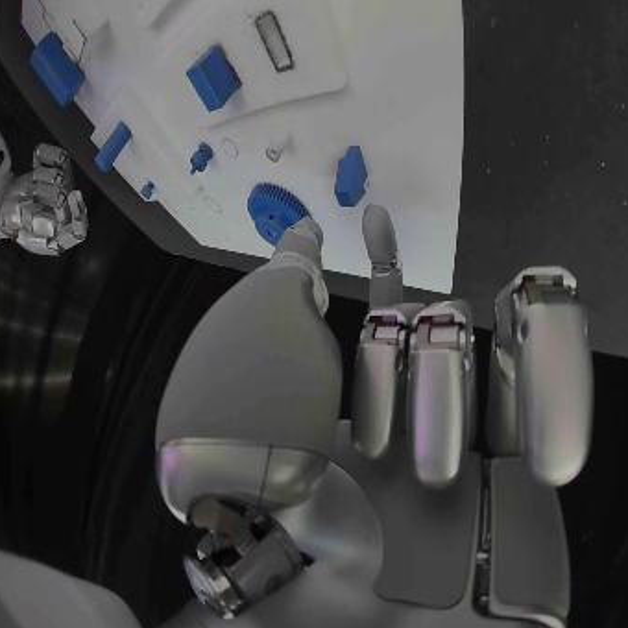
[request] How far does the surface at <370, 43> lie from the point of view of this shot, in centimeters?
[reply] 7.6 centimeters
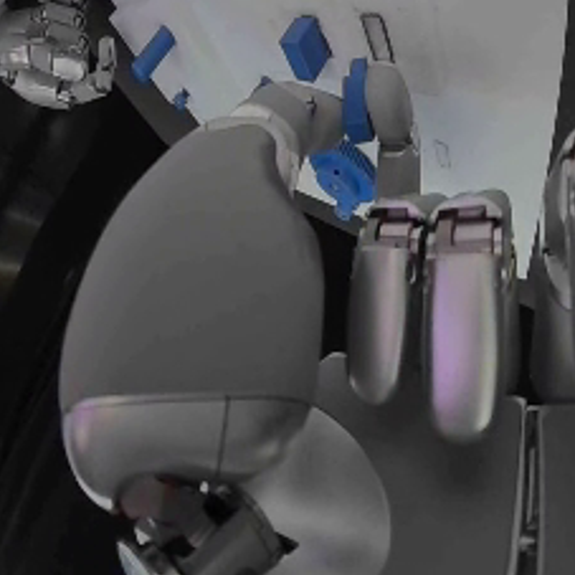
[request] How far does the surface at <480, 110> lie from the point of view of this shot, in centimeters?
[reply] 13.2 centimeters
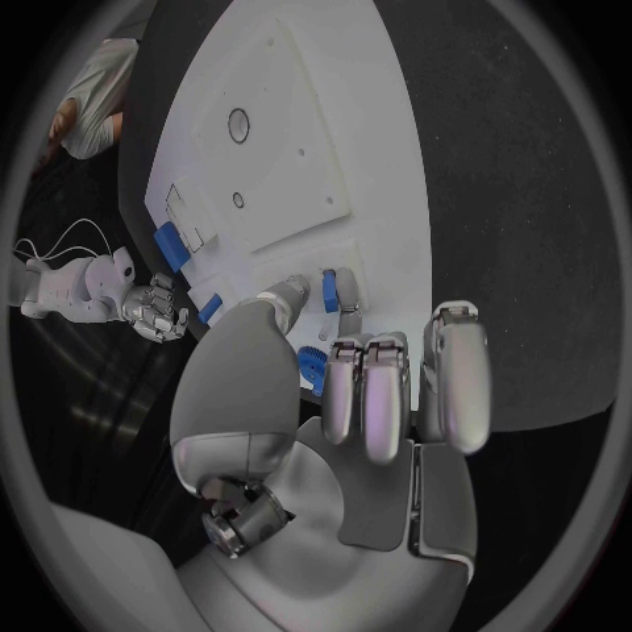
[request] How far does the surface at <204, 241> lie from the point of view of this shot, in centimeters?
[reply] 16.8 centimeters
